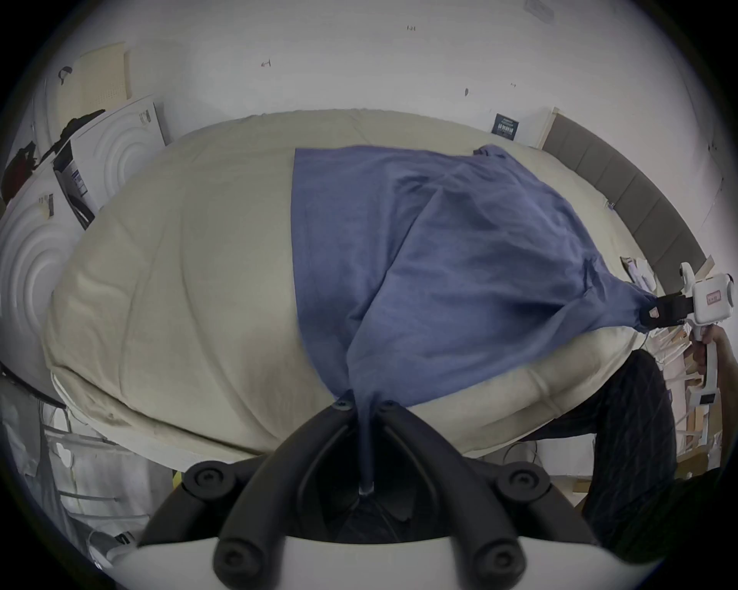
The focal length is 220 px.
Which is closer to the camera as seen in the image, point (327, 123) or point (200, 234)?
point (200, 234)

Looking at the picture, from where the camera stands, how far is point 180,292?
188 millimetres

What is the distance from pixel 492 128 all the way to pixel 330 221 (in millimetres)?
1239

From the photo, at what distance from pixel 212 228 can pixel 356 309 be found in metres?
0.234

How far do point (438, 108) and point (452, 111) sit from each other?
7.5 centimetres

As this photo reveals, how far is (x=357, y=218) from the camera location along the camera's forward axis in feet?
0.796

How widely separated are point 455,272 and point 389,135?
46.4 cm

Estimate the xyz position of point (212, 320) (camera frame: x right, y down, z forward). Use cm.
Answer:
(-15.1, 2.4, 17.5)

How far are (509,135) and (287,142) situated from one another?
3.960 feet

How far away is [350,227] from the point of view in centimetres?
23.4

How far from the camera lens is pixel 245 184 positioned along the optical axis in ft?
0.957

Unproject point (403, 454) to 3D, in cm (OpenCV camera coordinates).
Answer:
(1.2, 5.6, 6.4)

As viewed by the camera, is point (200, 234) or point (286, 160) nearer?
point (200, 234)

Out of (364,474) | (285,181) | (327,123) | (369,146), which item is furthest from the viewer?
(327,123)

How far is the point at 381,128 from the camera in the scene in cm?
50.3

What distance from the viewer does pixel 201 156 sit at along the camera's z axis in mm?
363

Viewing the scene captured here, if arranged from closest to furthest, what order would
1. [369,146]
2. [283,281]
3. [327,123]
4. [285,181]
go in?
[283,281] < [285,181] < [369,146] < [327,123]

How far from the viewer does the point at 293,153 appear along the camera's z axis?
357 mm

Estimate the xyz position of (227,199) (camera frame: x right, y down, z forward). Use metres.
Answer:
(-0.219, -0.149, 0.271)

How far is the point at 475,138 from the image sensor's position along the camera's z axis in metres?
0.619

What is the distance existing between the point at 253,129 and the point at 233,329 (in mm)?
646

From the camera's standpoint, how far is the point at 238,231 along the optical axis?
0.237m
